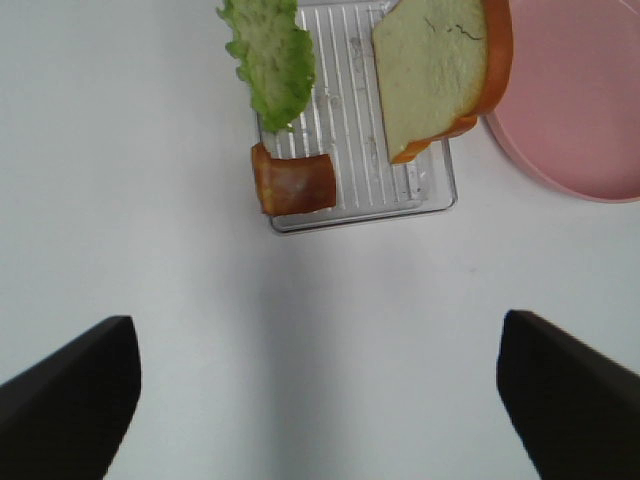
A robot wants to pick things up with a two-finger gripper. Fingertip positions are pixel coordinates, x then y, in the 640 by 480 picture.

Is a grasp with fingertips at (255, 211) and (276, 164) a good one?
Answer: No

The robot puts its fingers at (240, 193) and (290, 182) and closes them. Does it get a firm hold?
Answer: Yes

